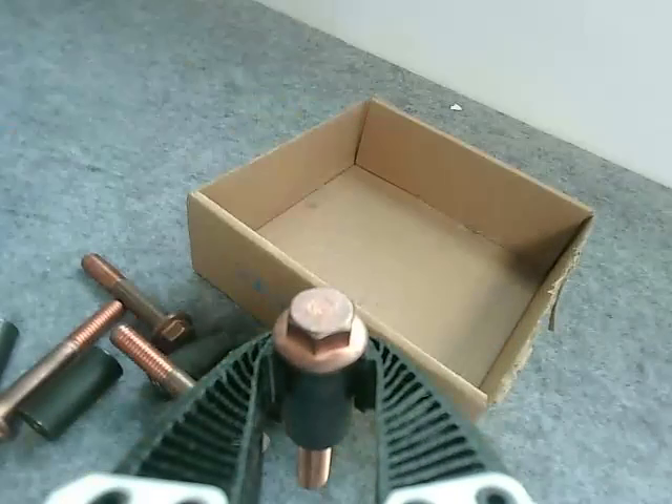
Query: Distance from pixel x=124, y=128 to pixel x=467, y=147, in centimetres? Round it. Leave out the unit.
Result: 23
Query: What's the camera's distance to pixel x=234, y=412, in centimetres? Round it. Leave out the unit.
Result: 9
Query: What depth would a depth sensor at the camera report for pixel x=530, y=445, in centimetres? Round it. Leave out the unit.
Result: 22
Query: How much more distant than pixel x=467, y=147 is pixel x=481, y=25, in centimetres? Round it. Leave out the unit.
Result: 12
